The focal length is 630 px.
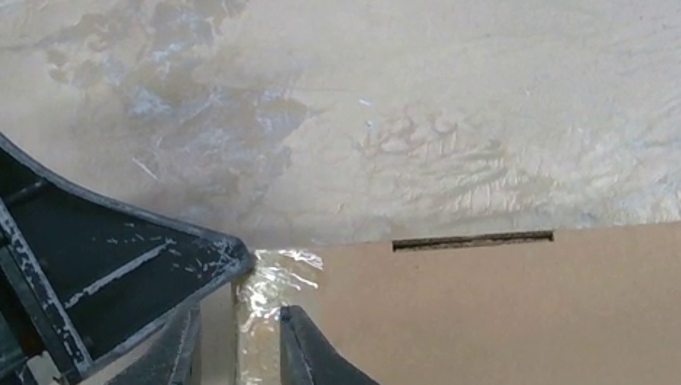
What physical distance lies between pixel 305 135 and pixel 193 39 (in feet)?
0.297

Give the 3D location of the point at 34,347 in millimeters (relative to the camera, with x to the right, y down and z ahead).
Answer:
(-93, 48, 181)

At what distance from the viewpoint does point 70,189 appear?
201 mm

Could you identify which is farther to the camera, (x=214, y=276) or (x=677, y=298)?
(x=677, y=298)

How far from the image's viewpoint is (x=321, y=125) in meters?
0.336

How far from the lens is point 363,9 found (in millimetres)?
359

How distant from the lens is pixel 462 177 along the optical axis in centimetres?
32.4

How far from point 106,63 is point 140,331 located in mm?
205

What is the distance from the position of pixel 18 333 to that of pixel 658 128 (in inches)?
11.84

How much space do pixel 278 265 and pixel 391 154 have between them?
0.094 metres

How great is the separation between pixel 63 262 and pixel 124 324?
1.15 inches

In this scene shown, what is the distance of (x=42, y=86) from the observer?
0.352m

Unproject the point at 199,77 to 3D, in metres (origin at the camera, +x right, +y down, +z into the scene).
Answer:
(-0.080, -0.064, 0.349)

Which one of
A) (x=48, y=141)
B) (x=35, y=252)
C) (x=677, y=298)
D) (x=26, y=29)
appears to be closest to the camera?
(x=35, y=252)

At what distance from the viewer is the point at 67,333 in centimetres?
18.2

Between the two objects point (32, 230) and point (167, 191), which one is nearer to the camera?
point (32, 230)

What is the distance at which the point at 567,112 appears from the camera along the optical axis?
1.094 feet

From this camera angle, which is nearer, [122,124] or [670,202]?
[670,202]

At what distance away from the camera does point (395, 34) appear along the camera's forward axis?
35.2 centimetres

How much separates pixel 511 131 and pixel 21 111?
0.892 feet

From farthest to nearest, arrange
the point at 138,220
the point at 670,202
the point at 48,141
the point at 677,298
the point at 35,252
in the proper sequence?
the point at 48,141 > the point at 670,202 > the point at 677,298 > the point at 138,220 > the point at 35,252

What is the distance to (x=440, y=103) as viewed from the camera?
33.8 centimetres

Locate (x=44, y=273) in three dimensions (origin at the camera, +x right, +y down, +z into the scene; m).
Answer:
(-0.091, 0.025, 0.182)
